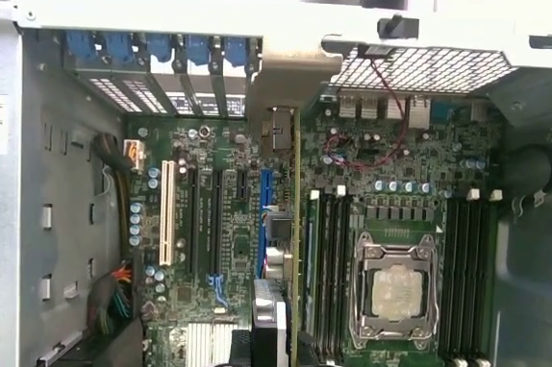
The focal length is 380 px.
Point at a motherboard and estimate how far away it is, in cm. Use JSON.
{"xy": [398, 214], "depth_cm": 32.6}
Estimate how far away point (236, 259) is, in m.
0.327
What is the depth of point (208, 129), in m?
0.321
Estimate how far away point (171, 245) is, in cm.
31.5
